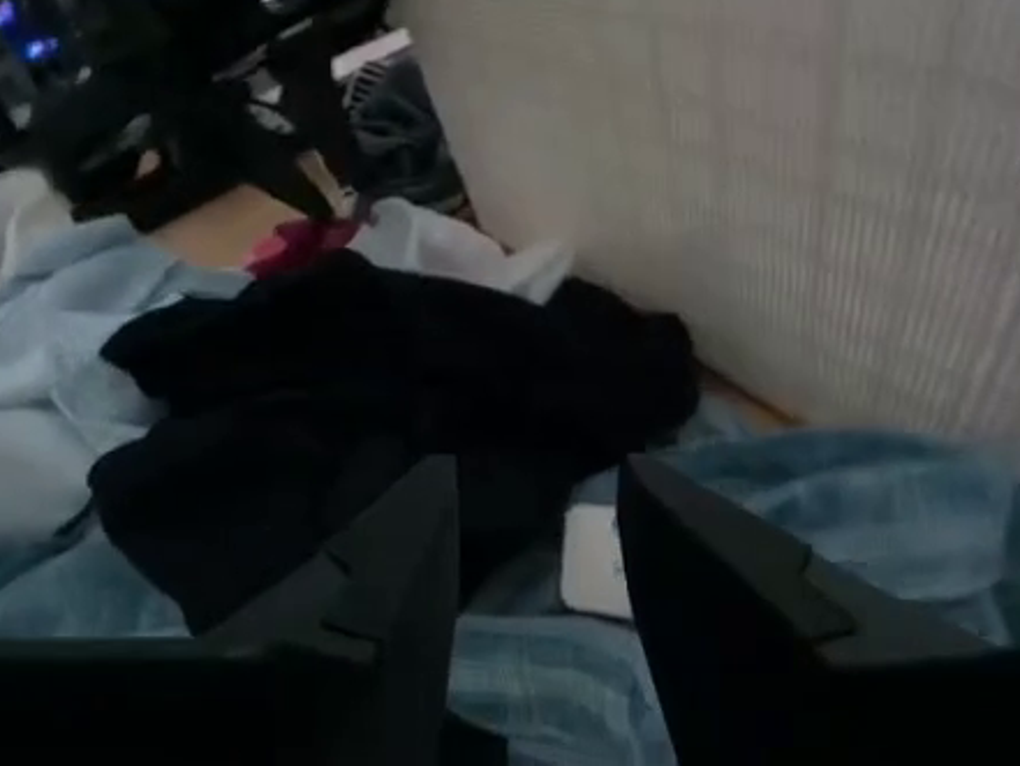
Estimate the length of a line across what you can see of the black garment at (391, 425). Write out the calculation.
True size: about 20.5 cm
Edge pixels: (95, 464), (694, 386)
Size in pixels = sqrt((694 - 95)^2 + (464 - 386)^2) = 604 px
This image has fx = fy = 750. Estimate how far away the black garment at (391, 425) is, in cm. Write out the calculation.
Depth = focal length * true size / size in pixels = 750 * 20.5 / 604 = 25.5 cm
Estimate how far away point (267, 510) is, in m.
0.194
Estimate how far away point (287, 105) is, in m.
0.360
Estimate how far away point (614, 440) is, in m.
0.254
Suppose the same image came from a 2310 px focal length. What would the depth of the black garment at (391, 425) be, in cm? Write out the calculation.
Depth = focal length * true size / size in pixels = 2310 * 20.5 / 604 = 78.4 cm
